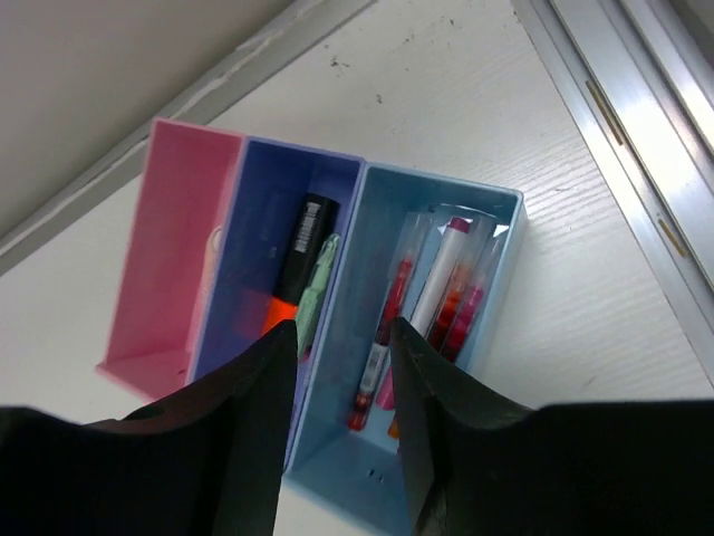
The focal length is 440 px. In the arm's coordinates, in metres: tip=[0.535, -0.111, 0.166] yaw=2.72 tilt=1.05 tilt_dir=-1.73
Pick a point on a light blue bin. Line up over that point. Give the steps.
Light blue bin: at (348, 469)
Spot straight below the gripper: (436, 324)
Error right in the picture ~ -0.045 m
Error up in the picture ~ -0.078 m
Picture right, in the arm's axes = (cos(yaw), sin(yaw)) = (cos(2.72), sin(2.72)) = (-0.912, 0.409)
Picture up, in the arm's axes = (-sin(yaw), cos(yaw)) = (-0.409, -0.912)
Move = error right * picture right + error up * picture up = -0.045 * (-0.912, 0.409) + (-0.078) * (-0.409, -0.912) = (0.073, 0.053) m
Target = tip + move = (0.535, -0.111) + (0.073, 0.053) = (0.608, -0.058) m
Length of the move = sqrt(0.073**2 + 0.053**2) = 0.090 m
Already lined up (within 0.02 m)? 0.090 >= 0.02, so no
